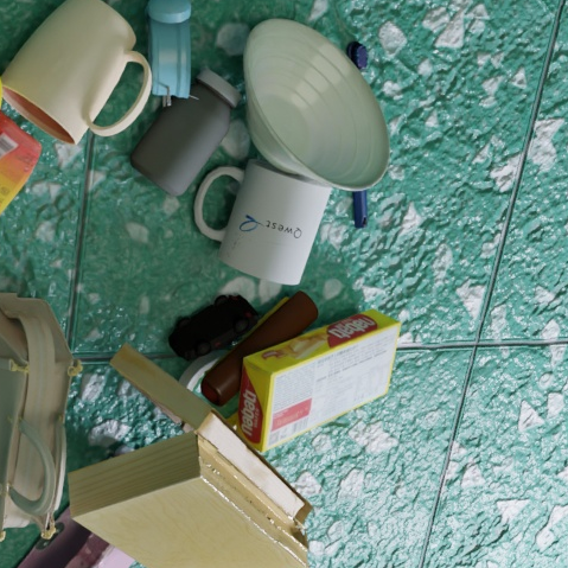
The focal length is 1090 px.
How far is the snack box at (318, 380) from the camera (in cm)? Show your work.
Edges: (237, 412), (396, 345)
Physical size ≈ 17.6 cm
Size in pixels = √((396 - 237)² + (412 - 345)²) = 173 px
Depth = focal length × physical size / size in pixels = 1090 × 17.6 / 173 = 110.9 cm
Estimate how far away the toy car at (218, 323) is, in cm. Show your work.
Edges: (172, 350), (251, 304)
Physical size ≈ 9.0 cm
Size in pixels = √((251 - 172)² + (350 - 304)²) = 91 px
Depth = focal length × physical size / size in pixels = 1090 × 9.0 / 91 = 107.8 cm
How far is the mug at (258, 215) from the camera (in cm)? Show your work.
Edges: (194, 196), (314, 239)
Physical size ≈ 12.1 cm
Size in pixels = √((314 - 194)² + (239 - 196)²) = 127 px
Depth = focal length × physical size / size in pixels = 1090 × 12.1 / 127 = 103.9 cm
